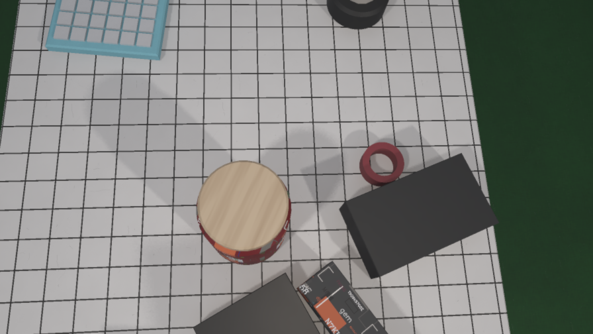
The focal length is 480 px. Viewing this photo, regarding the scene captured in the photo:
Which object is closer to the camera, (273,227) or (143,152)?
(273,227)

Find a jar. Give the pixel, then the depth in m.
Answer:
(244, 211), 0.405 m

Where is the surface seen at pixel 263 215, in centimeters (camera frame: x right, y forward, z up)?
(-2.8, 40.5, -4.1)

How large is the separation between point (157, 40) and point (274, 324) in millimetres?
349

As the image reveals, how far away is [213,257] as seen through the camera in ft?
1.679

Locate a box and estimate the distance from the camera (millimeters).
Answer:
(417, 215), 496 millimeters

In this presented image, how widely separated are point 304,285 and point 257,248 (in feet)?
0.268

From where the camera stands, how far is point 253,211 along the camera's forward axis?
1.330 feet

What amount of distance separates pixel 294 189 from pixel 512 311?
1.185m

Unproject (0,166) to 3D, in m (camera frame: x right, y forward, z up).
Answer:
(-0.325, 0.524, 0.001)

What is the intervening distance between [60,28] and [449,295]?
0.535 m

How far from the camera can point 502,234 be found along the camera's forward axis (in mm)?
1503

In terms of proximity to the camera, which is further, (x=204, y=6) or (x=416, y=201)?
(x=204, y=6)

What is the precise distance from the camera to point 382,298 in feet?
1.679

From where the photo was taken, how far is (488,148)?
1581 millimetres

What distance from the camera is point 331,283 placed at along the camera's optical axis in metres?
0.470

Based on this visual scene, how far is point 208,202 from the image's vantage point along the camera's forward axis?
405 mm

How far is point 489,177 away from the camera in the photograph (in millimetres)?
1553

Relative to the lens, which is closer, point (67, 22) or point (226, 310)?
point (226, 310)
